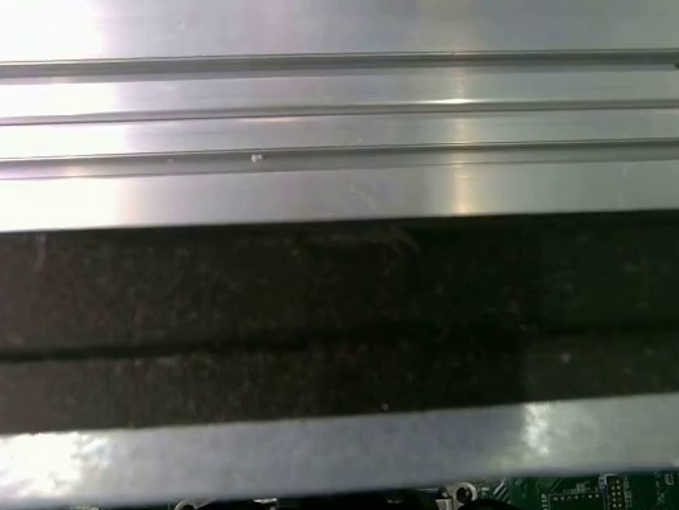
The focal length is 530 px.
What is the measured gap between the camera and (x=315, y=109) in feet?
0.72

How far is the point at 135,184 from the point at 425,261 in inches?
7.76

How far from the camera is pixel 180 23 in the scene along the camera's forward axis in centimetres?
21.3

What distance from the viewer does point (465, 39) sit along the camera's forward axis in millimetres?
226

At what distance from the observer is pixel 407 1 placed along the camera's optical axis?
0.22 m

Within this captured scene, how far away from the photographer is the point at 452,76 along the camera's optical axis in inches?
8.87

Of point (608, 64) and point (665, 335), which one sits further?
point (608, 64)

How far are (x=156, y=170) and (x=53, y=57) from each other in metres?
0.06

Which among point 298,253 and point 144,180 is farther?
point 144,180

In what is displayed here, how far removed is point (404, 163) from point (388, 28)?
2.29 inches

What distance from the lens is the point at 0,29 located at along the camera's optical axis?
0.20 metres

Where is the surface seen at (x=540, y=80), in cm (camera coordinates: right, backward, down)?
(8.7, -22.9, -7.5)

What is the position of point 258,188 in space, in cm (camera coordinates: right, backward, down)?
(-3.3, -21.5, -2.7)

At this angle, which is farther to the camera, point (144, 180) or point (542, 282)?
point (144, 180)

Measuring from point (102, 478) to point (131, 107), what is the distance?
0.669ft

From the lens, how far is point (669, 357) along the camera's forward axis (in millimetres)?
39

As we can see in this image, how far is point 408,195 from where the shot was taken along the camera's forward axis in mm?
221
